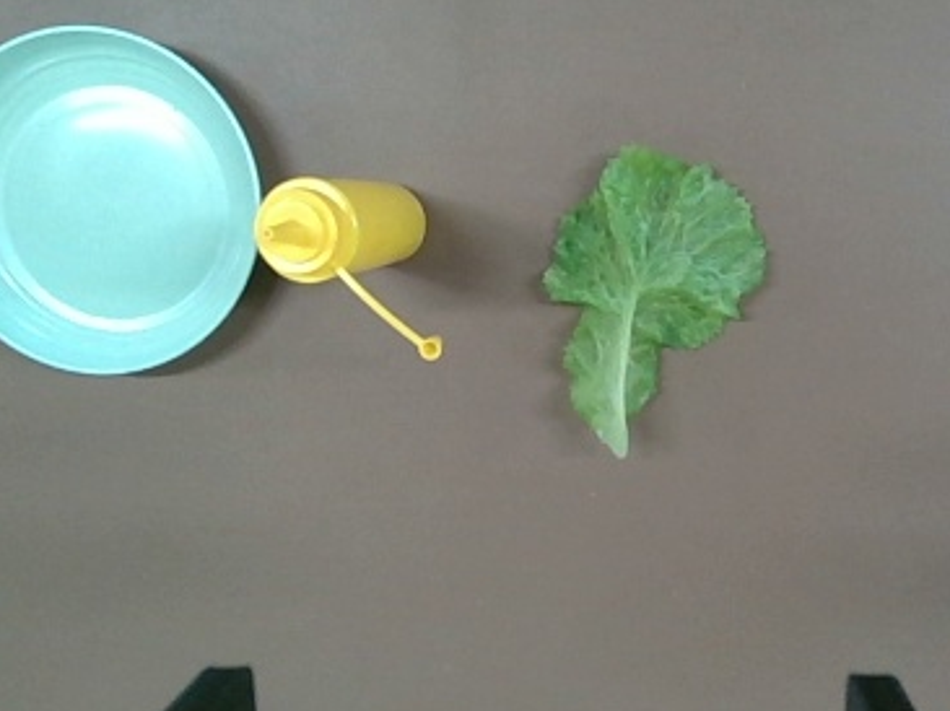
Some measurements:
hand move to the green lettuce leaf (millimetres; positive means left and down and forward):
(-33, -58, 419)
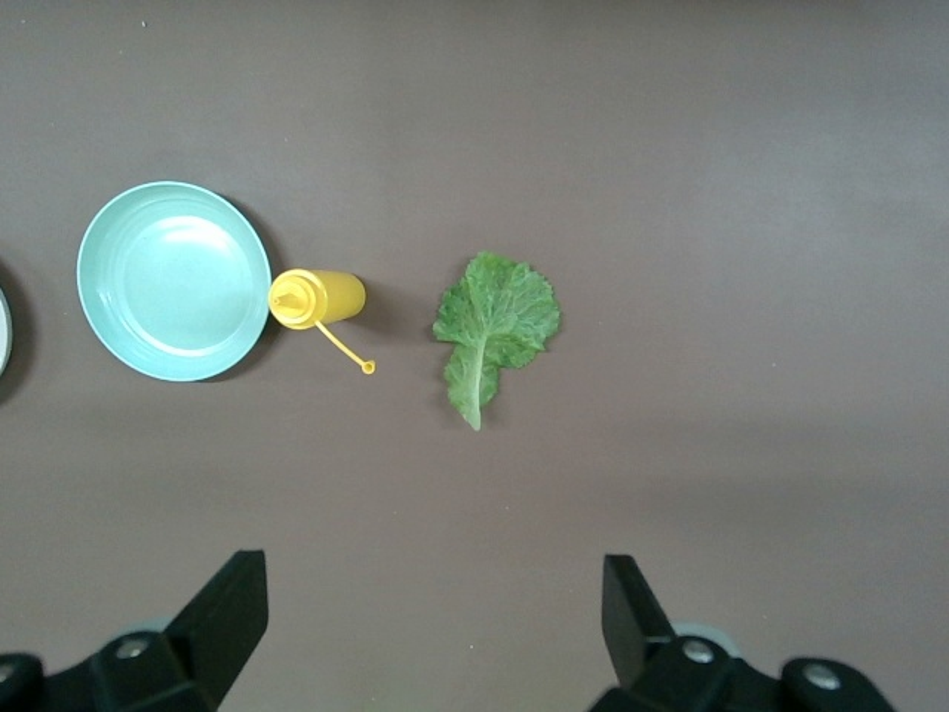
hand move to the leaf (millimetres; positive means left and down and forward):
(-36, -52, 418)
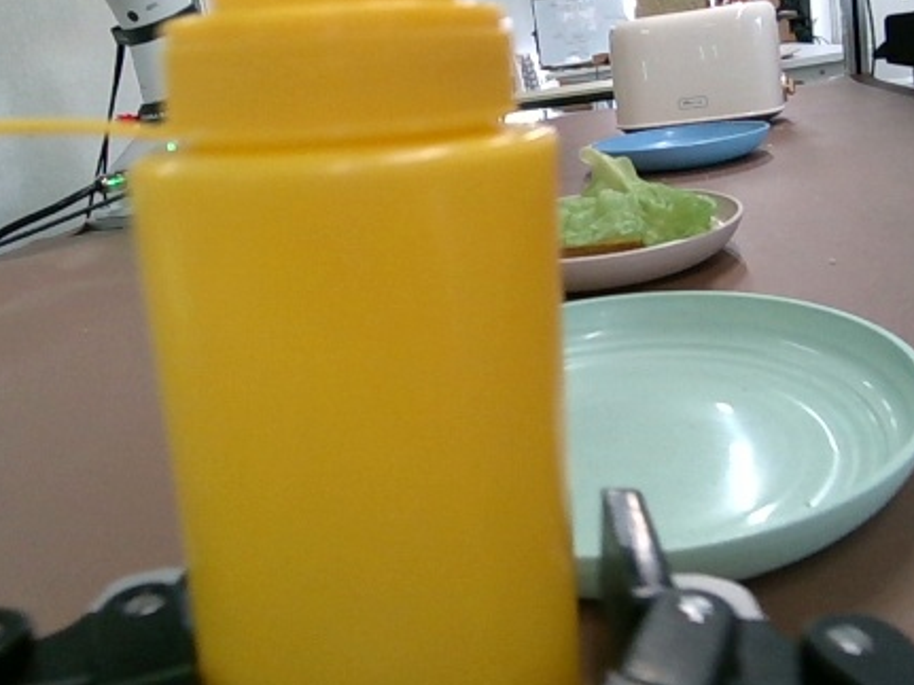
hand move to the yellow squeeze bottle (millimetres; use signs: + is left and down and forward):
(4, -69, -79)
